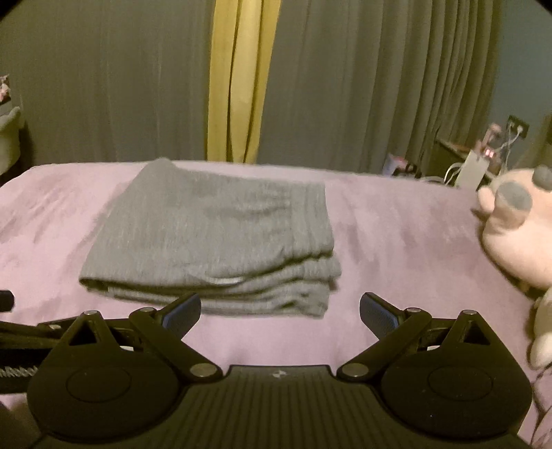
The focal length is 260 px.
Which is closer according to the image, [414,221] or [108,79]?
[414,221]

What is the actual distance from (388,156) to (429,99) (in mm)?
431

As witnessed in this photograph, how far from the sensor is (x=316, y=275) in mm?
294

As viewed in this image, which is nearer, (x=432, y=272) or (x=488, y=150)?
(x=432, y=272)

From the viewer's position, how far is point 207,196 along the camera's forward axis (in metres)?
0.380

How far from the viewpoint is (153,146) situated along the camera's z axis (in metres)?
1.132

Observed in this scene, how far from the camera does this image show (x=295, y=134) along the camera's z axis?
1185 mm

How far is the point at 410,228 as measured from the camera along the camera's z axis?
0.454m

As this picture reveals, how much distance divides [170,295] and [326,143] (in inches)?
45.47

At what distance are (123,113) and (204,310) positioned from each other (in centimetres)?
122.0

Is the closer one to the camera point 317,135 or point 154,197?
point 154,197

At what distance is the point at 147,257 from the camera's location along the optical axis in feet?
0.902

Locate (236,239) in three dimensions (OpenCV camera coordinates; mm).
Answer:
(-52, 1, 314)

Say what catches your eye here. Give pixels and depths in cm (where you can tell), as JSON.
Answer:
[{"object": "plush toy", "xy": [518, 235]}, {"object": "pants", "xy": [221, 235], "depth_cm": 32.7}]

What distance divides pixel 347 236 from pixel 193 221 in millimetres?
247

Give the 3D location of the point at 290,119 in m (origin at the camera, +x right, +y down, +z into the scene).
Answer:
(0.053, -0.568, 1.137)

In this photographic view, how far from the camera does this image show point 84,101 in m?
0.904

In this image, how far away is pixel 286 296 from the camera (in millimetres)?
289
